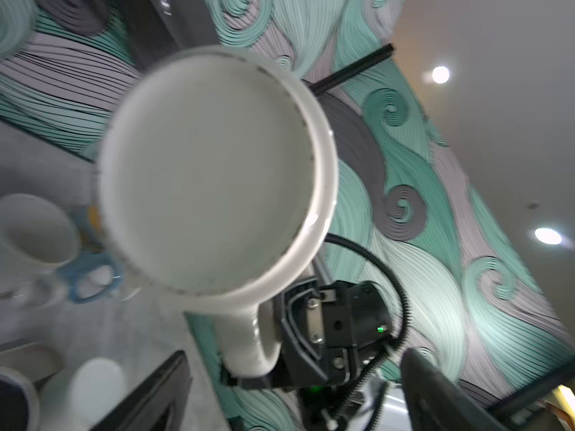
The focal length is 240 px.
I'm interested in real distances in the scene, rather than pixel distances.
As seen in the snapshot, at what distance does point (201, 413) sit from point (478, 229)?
88.9cm

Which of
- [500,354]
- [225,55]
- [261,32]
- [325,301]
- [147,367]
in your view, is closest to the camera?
[225,55]

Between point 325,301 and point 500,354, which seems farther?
point 500,354

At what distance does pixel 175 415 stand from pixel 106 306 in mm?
464

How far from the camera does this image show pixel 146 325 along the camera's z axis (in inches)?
19.97

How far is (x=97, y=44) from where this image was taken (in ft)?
1.47

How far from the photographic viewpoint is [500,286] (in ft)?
2.29

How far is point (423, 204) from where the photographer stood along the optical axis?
0.75m

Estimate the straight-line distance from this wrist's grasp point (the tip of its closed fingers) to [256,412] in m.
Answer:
0.76

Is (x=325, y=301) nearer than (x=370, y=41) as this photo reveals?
Yes

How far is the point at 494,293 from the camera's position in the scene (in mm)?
694

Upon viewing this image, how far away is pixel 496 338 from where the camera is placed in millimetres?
671

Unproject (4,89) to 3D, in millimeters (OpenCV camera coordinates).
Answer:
(-488, -204, 437)

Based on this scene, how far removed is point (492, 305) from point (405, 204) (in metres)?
0.37

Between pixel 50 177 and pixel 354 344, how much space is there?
584mm

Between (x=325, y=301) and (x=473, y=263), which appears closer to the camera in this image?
(x=325, y=301)

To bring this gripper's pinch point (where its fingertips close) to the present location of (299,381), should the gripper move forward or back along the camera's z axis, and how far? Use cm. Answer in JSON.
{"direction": "forward", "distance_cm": 4.8}

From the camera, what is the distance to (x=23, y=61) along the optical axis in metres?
0.42

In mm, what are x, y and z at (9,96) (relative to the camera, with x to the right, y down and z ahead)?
(-492, -199, 447)

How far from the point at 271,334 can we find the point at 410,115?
2.923 feet

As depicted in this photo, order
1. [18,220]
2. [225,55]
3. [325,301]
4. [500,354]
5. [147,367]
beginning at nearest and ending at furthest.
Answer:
[225,55] < [325,301] < [18,220] < [147,367] < [500,354]

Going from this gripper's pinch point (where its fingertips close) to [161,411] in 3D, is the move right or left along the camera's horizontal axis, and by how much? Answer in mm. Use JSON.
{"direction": "left", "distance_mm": 40}

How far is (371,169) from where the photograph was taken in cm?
77.6

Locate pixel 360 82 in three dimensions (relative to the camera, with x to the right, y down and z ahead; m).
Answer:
(0.252, -0.428, 0.838)

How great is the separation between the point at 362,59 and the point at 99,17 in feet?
2.31

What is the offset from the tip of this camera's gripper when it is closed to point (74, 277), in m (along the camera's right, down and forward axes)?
(-0.324, 0.034, 0.280)

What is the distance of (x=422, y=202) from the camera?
75.2cm
